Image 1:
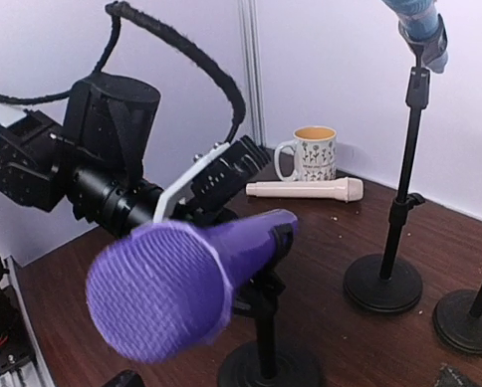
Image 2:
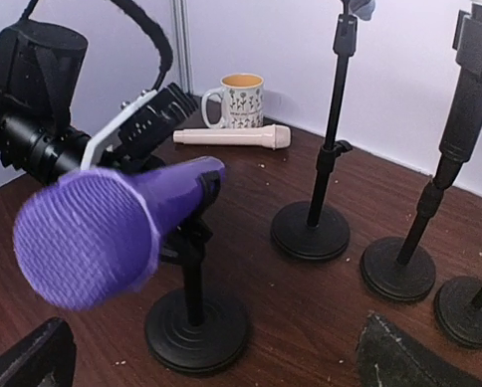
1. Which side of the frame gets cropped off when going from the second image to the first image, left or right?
Right
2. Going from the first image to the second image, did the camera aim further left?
No
